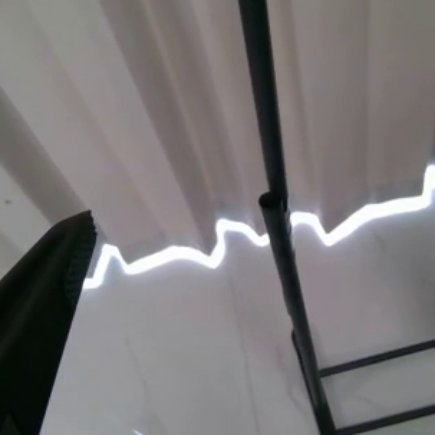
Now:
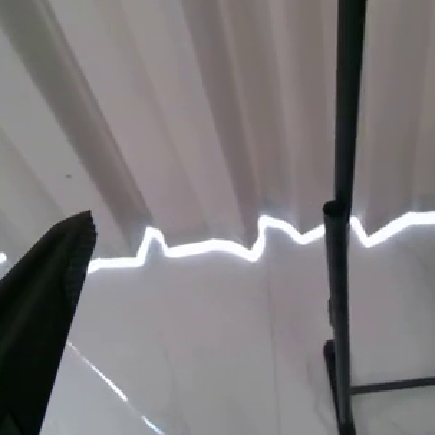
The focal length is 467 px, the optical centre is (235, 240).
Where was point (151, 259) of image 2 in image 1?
[110, 277]
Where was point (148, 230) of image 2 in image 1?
[105, 248]
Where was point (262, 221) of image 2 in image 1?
[219, 226]
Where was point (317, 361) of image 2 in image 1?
[287, 351]
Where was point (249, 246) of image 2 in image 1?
[208, 252]
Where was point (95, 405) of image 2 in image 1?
[68, 427]
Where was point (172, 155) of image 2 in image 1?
[116, 164]
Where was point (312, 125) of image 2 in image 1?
[252, 119]
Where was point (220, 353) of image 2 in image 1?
[190, 358]
